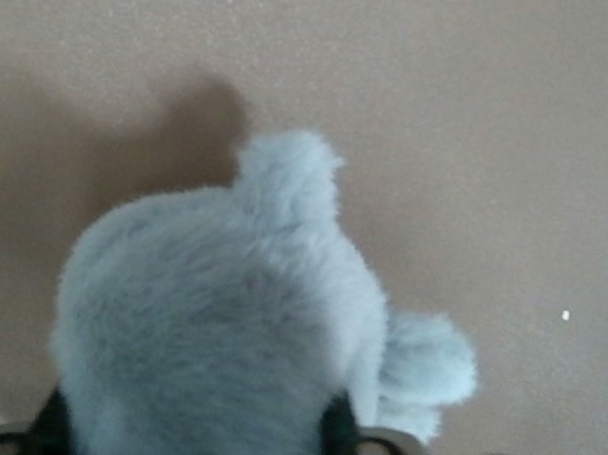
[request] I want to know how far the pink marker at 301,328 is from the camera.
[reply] There isn't a pink marker in this view.
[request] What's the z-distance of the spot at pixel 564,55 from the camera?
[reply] 21.0 centimeters.
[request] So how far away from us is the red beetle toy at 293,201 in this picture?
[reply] I don't see any red beetle toy in this image.
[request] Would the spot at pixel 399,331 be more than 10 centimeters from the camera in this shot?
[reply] Yes.
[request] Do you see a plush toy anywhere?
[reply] Yes.
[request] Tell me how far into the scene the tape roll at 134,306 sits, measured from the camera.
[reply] I can't see the tape roll here.
